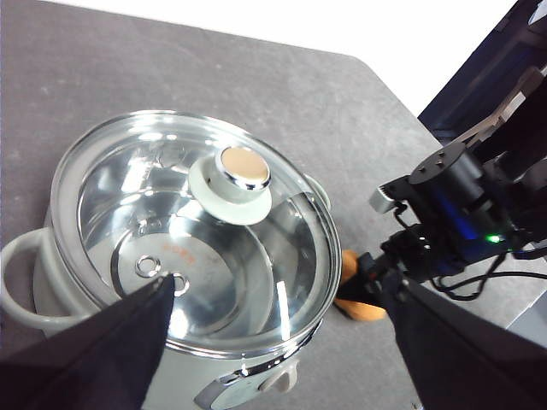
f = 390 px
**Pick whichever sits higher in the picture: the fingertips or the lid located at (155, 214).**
the lid located at (155, 214)

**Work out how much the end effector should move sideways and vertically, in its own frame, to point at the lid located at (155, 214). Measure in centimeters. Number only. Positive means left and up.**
12.8, -7.7

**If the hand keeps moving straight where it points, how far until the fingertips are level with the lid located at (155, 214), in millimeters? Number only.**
257

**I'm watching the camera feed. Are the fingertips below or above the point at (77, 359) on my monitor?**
above

